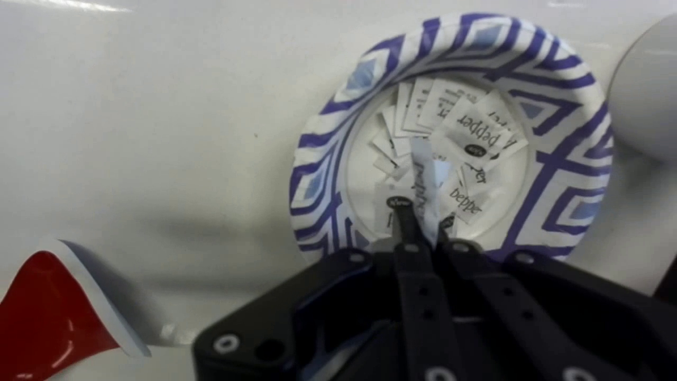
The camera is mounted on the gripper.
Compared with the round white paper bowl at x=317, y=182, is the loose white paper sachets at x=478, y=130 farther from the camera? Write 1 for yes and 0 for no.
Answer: 1
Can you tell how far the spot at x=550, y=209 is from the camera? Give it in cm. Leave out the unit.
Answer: 18.1
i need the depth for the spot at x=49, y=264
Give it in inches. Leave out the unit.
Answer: 7.5
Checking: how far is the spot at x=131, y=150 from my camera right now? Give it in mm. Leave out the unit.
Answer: 184
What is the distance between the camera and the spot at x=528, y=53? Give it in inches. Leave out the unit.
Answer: 5.7
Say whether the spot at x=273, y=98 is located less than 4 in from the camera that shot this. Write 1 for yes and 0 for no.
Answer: 0
